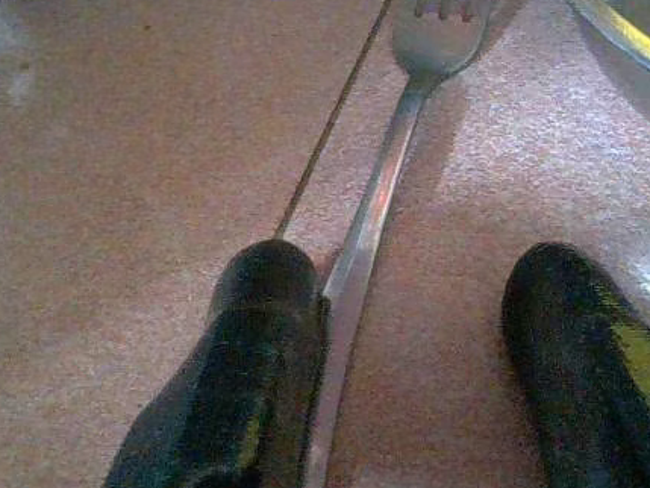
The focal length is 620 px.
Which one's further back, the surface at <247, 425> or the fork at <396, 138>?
the fork at <396, 138>

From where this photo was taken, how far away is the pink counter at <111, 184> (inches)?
approximately 5.5 in

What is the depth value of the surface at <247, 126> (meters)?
approximately 0.146 m

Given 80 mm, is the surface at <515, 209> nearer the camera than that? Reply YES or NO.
NO

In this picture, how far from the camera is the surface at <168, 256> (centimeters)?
approximately 12.3 cm

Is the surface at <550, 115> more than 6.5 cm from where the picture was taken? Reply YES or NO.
YES

